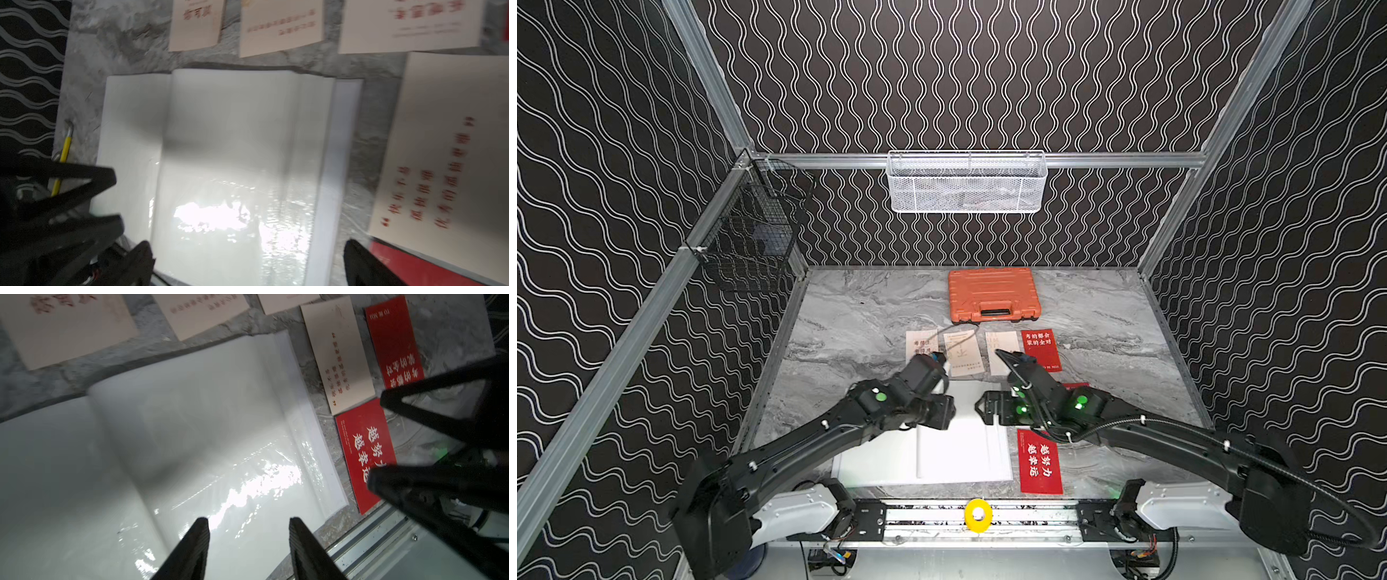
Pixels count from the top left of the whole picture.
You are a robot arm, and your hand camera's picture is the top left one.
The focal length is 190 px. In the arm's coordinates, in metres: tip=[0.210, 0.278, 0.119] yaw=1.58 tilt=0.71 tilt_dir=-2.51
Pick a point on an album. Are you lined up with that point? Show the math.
Album: pixel (236, 138)
Spot straight below the gripper: (298, 208)
Gap right in the picture: about -0.064 m
Gap up in the picture: about 0.066 m
Picture right, in the arm's axes = (cos(yaw), sin(yaw)) = (cos(1.58), sin(1.58)) = (-0.009, 1.000)
Picture up, in the arm's axes = (-sin(yaw), cos(yaw)) = (-1.000, -0.009)
Move = gap right * picture right + gap up * picture up = -0.064 * (-0.009, 1.000) + 0.066 * (-1.000, -0.009) = (-0.065, -0.065) m
Target = tip + move = (0.210, 0.278) + (-0.065, -0.065) = (0.145, 0.213) m
Distance to move = sqrt((-0.065)^2 + (-0.065)^2) = 0.092 m
Lined up (within 0.02 m)? 0.092 >= 0.02, so no
